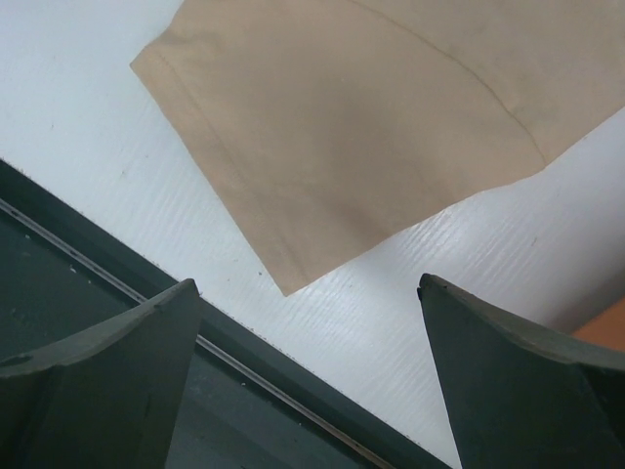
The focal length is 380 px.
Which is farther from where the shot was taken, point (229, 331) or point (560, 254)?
point (229, 331)

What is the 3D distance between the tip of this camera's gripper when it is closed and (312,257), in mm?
111

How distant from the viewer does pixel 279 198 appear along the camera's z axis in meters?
0.253

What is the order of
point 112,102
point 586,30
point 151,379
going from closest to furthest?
point 151,379 < point 586,30 < point 112,102

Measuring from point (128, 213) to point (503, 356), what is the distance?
0.252m

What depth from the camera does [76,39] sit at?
9.55 inches

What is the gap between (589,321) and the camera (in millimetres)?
252

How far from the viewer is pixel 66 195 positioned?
0.869 feet

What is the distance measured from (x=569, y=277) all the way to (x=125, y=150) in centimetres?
30.8

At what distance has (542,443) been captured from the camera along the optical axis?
0.239 feet

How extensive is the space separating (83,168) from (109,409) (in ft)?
0.743

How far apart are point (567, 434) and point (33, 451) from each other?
92mm

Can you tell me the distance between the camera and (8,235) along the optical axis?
0.273m

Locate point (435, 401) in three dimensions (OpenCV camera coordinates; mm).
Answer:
(90, 119, 275)

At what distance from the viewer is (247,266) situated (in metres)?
0.266

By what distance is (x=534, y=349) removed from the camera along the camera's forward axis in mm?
77

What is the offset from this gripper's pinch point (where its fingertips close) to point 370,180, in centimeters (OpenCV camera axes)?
(3.9, -5.5, 9.7)

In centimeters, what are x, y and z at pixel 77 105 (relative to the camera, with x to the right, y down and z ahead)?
(-15.6, -8.9, 25.1)

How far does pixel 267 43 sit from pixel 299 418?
0.865 feet

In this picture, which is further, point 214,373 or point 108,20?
point 214,373

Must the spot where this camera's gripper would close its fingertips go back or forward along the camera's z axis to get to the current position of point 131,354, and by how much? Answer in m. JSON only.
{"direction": "back", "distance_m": 0.056}

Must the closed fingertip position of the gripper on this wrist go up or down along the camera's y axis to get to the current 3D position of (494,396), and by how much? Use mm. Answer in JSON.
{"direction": "down", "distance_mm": 21}

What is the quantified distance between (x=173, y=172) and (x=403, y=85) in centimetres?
16.0

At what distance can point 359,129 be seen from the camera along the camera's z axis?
0.788 feet

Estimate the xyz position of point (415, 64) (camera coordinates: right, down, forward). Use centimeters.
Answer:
(6.3, -10.5, 23.0)

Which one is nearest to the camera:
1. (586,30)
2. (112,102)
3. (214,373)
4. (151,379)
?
(151,379)
